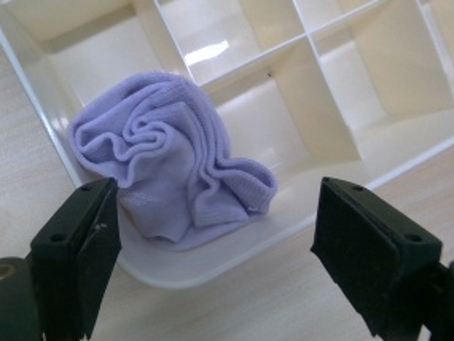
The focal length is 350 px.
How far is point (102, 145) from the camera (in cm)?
13.2
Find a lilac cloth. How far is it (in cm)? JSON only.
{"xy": [147, 136], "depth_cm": 12.9}
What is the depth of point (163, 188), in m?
0.145
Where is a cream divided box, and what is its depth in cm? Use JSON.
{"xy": [351, 78], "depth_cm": 20.7}
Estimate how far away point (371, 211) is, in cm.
7.9
